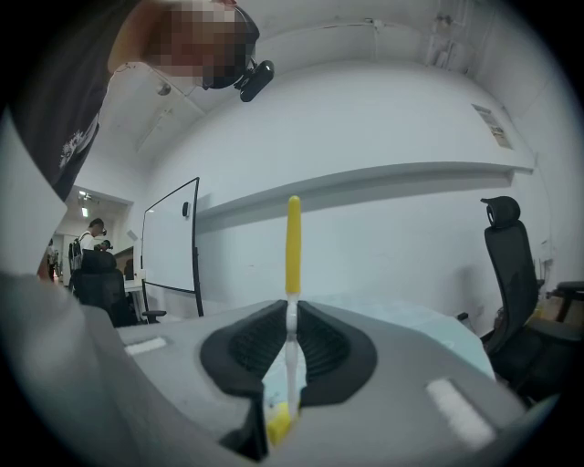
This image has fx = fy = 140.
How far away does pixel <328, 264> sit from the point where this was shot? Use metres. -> 0.884 m
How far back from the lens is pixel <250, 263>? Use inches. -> 41.7 in
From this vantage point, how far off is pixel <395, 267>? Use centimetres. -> 74.6 cm
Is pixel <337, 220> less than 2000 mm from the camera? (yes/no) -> yes
